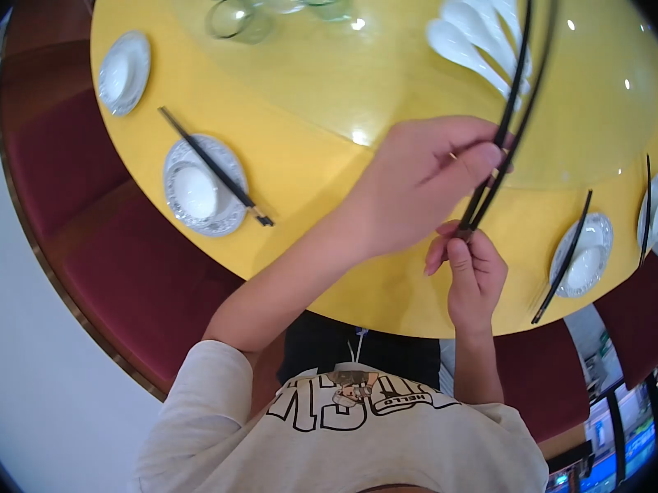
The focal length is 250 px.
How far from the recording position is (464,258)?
8.11 inches

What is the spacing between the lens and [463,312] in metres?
0.218

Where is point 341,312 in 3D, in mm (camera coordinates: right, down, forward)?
(23, 122, 458)

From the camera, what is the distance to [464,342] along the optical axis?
0.788 feet

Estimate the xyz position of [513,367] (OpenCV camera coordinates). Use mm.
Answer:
(479, 315, 470)

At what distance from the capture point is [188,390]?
0.609ft

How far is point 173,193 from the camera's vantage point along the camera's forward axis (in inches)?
13.63

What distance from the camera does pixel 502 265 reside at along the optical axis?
19.6cm

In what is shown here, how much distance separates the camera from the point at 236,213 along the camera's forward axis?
37.7 centimetres

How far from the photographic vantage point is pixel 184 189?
34.5 centimetres

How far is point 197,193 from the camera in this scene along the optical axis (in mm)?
349
